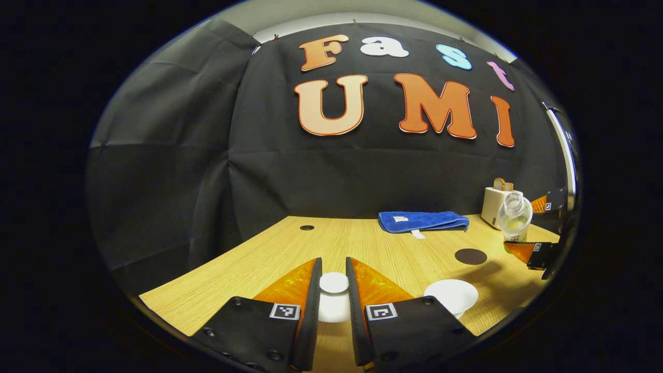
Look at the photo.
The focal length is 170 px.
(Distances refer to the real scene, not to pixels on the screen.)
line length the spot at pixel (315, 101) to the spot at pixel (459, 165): 26.2 inches.
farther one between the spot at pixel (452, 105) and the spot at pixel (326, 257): The spot at pixel (452, 105).
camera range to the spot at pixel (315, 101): 23.4 inches.
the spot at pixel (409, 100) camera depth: 20.1 inches.
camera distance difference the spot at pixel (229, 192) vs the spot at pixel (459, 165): 4.2 inches.
